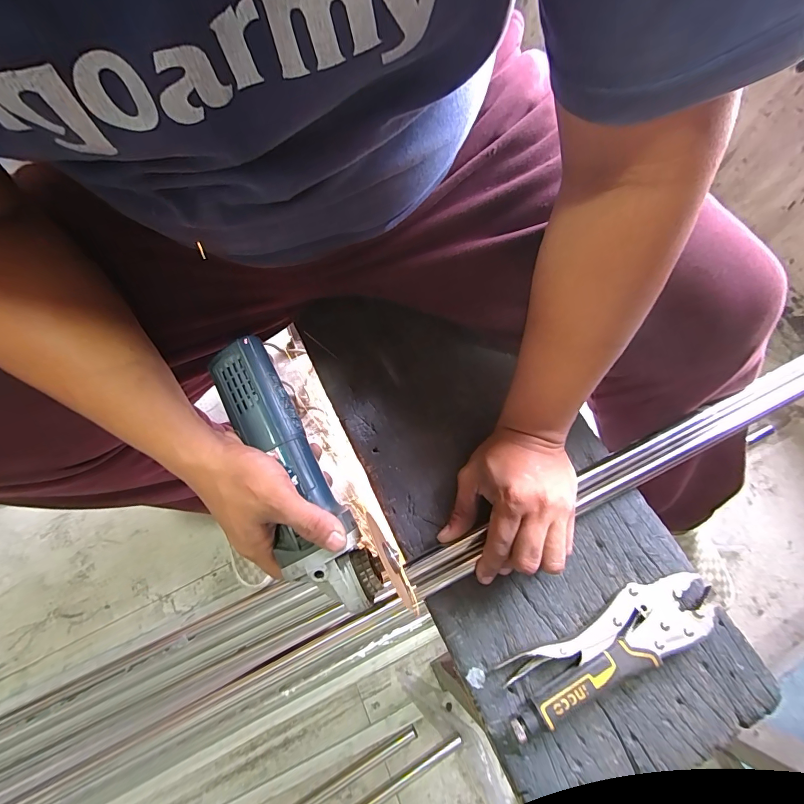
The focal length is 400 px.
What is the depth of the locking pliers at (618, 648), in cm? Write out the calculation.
Opposite edges: (510, 726), (714, 603)
Physical span across the view ~ 21.2 cm
Apparent span = sqrt((714 - 510)**2 + (726 - 603)**2) = 238 px
Distance = focal length * physical span / apparent span = 400 * 21.2 / 238 = 35.6 cm
